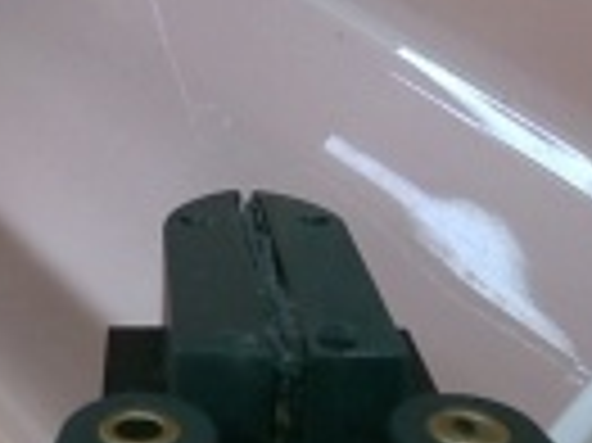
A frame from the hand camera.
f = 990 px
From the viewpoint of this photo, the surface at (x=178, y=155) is 252 millimetres away.
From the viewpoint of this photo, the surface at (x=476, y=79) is 254 millimetres away.
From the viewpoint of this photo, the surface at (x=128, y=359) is 90 millimetres away.
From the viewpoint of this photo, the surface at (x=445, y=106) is 253 millimetres away.
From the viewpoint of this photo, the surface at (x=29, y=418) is 217 millimetres away.
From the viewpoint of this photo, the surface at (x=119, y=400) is 73 millimetres away.
